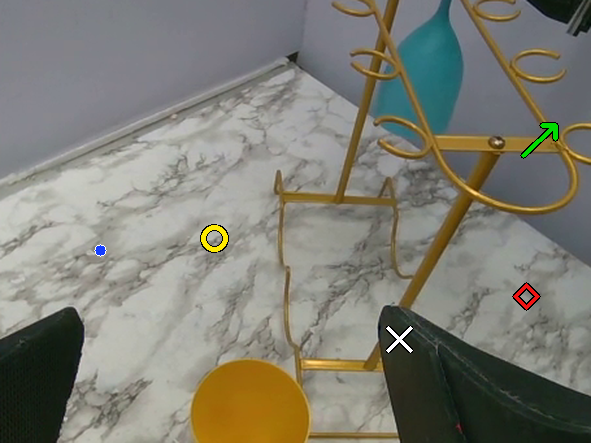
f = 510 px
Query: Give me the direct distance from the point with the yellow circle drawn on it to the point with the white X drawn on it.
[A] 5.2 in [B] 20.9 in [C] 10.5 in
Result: B
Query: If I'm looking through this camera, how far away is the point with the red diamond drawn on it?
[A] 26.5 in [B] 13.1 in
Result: A
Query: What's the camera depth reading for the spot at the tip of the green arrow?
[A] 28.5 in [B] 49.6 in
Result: A
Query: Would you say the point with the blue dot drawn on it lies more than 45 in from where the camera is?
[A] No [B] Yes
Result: A
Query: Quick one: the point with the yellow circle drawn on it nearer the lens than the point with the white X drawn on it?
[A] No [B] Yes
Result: A
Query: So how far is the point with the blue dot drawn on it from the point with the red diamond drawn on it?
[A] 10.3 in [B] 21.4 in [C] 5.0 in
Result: B
